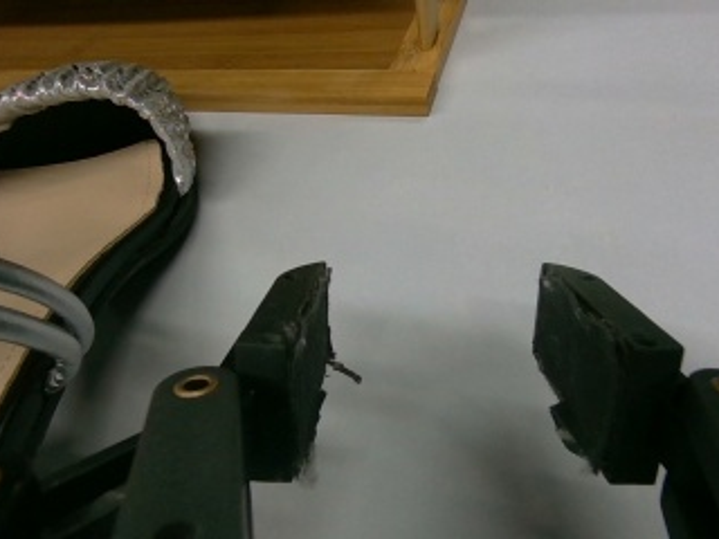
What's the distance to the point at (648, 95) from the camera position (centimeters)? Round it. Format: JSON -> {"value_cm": 18}
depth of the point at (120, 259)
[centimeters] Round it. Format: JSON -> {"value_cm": 15}
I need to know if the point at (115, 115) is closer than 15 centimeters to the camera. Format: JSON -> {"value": false}
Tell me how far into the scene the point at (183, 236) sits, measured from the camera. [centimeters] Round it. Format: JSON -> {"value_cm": 18}
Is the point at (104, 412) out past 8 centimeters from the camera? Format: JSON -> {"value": true}
